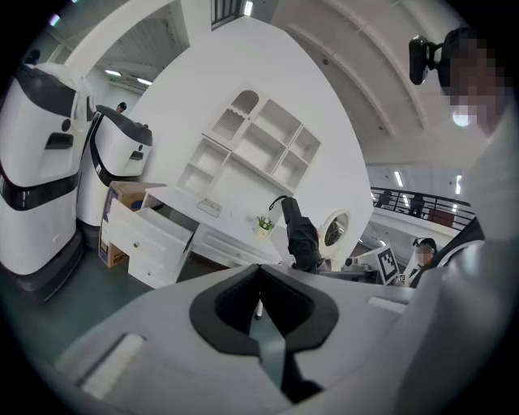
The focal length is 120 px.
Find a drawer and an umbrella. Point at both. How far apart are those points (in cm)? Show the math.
Drawer: pixel (151, 236), depth ≈ 39.8 cm
Umbrella: pixel (301, 236), depth ≈ 20.7 cm
Gap in the image plane ≈ 52.5 cm
Depth gap = 39.8 - 20.7 = 19.1 cm
Straight-line distance = √(gap in the image plane² + depth gap²) = √(52.5² + 19.1²) = 55.9 cm
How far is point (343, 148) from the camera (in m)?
1.548
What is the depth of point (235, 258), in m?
0.788
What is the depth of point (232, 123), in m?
0.951
